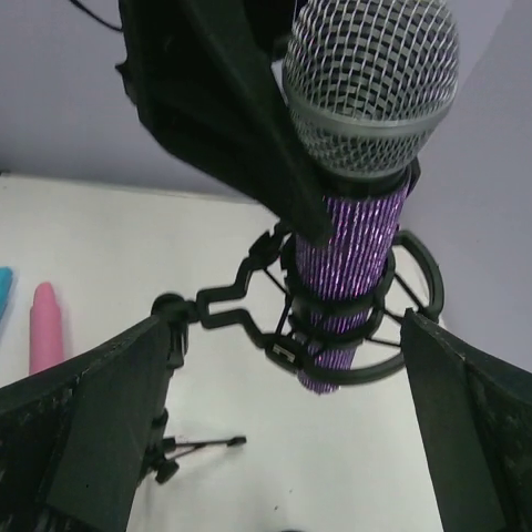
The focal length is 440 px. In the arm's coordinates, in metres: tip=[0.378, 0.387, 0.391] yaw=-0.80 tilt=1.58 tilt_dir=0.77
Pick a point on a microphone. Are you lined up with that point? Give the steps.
Microphone: pixel (369, 71)
Going straight down, the gripper lands at: (170, 528)
Error right in the image ≈ -0.004 m
Error up in the image ≈ 0.023 m
Image right, in the arm's axes = (cos(yaw), sin(yaw)) = (cos(-0.80), sin(-0.80)) = (0.697, -0.717)
Image up, in the arm's axes = (-sin(yaw), cos(yaw)) = (0.717, 0.697)
Move = error right * image right + error up * image up = -0.004 * (0.697, -0.717) + 0.023 * (0.717, 0.697) = (0.014, 0.019) m
Goal = tip + move = (0.378, 0.387) + (0.014, 0.019) = (0.392, 0.406) m
Length of the move = sqrt(0.014^2 + 0.019^2) = 0.024 m
Lined up (within 0.02 m)? 0.024 >= 0.02, so no
